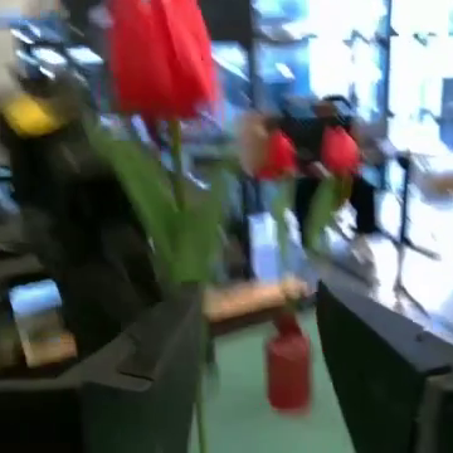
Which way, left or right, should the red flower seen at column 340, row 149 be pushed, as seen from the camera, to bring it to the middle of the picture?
left

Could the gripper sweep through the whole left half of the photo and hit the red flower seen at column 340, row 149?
no

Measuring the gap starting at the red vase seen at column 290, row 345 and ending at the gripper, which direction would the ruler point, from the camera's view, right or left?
left

